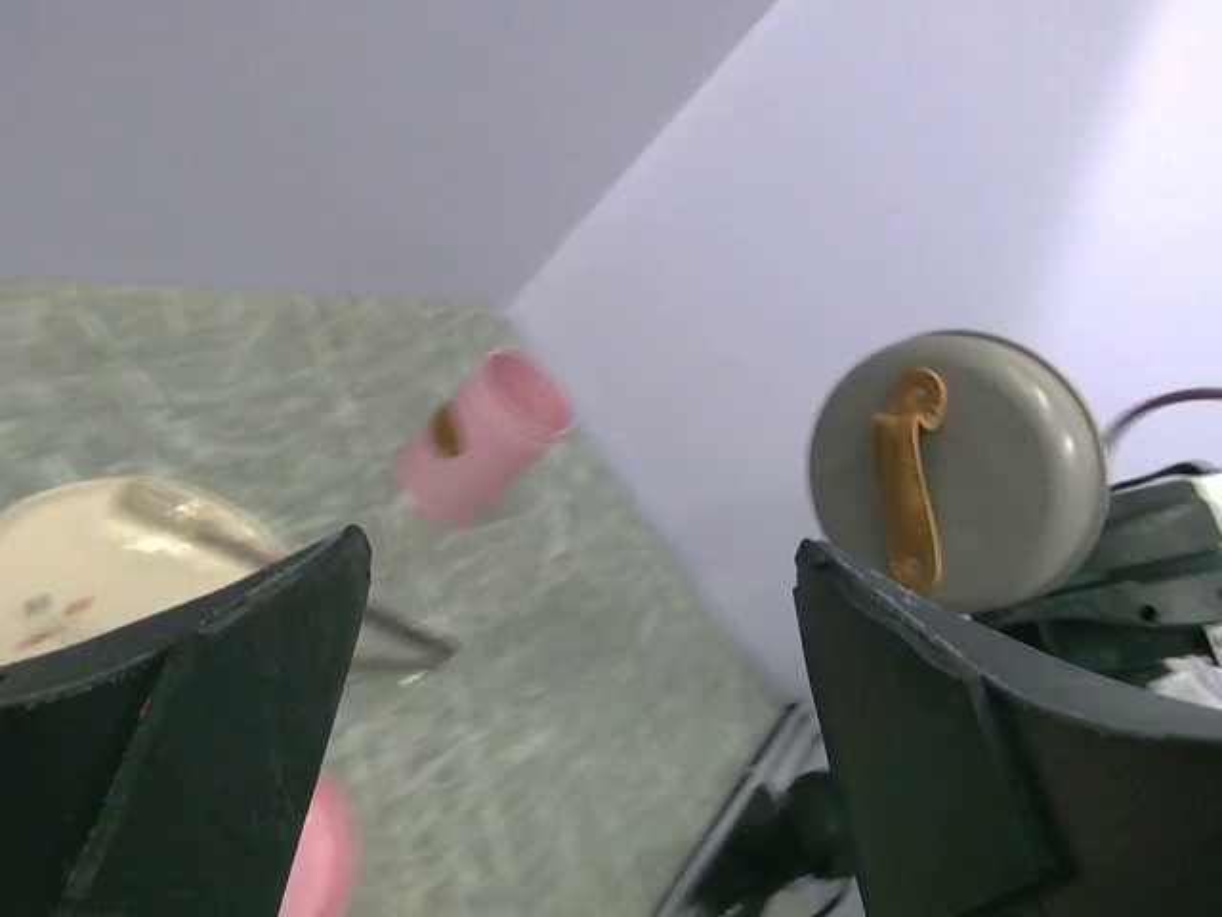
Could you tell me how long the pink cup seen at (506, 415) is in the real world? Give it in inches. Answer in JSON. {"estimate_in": 7.3}
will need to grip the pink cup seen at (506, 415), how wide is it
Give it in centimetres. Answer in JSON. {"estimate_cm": 9.5}
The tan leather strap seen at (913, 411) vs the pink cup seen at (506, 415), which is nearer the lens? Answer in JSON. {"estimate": "tan leather strap"}
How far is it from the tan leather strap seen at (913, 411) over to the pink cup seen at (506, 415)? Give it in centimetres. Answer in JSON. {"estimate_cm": 44.8}
